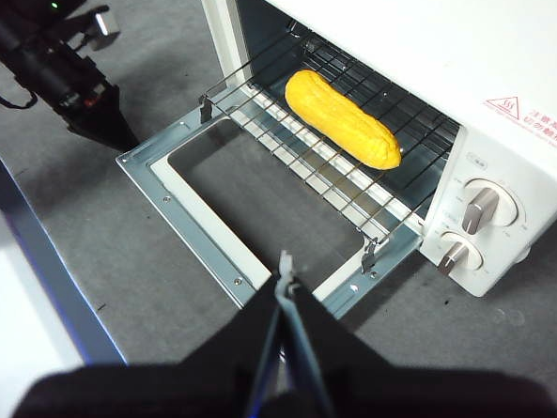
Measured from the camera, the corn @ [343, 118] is 36.9 centimeters away.
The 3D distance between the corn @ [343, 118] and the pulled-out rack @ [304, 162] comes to 9.2 centimeters.
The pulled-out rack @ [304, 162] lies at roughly 45.2 centimeters from the camera.
